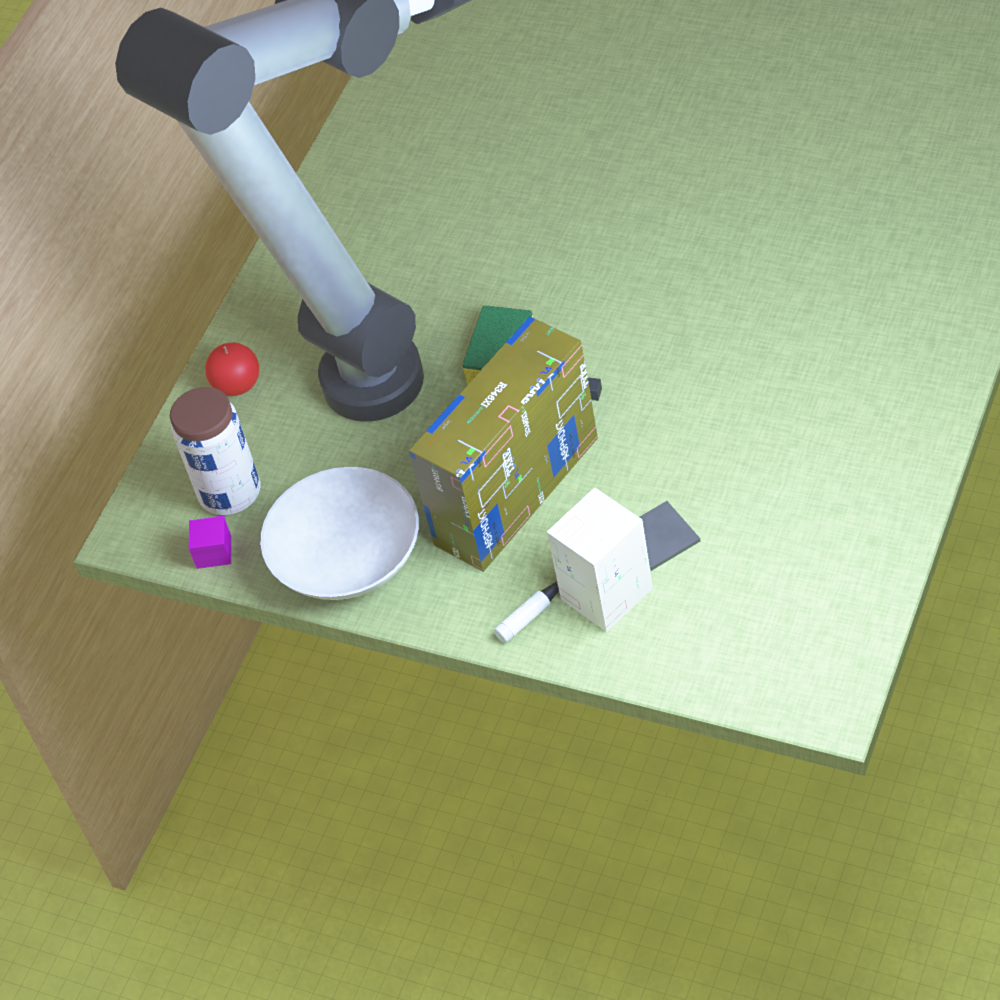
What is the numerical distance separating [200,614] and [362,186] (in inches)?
29.55

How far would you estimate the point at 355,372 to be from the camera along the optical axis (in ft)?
9.185

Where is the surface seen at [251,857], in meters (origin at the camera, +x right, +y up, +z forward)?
(-0.343, -0.493, 3.486)

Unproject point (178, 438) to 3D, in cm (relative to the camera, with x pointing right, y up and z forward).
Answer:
(-34.2, 6.5, 268.9)

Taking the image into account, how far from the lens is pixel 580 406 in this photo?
2706 mm

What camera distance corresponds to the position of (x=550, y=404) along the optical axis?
2647mm

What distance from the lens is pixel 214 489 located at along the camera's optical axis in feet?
8.982

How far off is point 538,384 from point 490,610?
244mm

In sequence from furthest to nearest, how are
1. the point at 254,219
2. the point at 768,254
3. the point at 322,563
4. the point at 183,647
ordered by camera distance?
the point at 183,647 → the point at 768,254 → the point at 322,563 → the point at 254,219

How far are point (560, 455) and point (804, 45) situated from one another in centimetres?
70.8

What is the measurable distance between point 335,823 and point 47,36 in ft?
3.979

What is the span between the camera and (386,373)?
9.142ft

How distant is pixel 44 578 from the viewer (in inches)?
121.25

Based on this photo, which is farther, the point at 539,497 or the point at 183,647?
the point at 183,647

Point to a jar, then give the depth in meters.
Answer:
(214, 450), 2.686 meters

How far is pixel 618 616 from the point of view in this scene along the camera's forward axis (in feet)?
8.588

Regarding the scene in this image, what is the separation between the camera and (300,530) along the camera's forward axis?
2736 mm

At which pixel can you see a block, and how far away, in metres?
(210, 542), 2.712 metres
